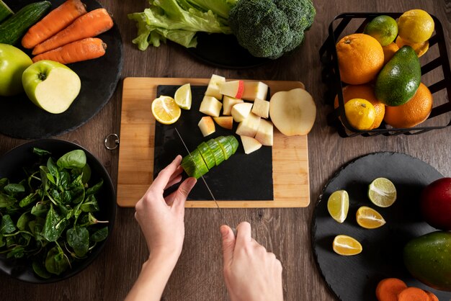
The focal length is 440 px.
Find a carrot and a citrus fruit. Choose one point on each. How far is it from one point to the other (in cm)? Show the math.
Carrot: pixel (78, 30), depth ≈ 75.0 cm
Citrus fruit: pixel (359, 58), depth ≈ 67.2 cm
Gap across the image ≈ 46.2 cm
Depth gap = 75.0 - 67.2 = 7.8 cm
Total distance = sqrt(gap across the image^2 + depth gap^2) = sqrt(46.2^2 + 7.8^2) = 46.9 cm
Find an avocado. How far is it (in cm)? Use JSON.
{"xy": [399, 78], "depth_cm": 64.9}
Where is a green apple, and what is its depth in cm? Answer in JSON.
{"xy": [51, 86], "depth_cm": 69.5}
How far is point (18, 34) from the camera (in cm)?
73.7
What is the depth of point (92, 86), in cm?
74.9
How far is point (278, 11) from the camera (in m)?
0.679
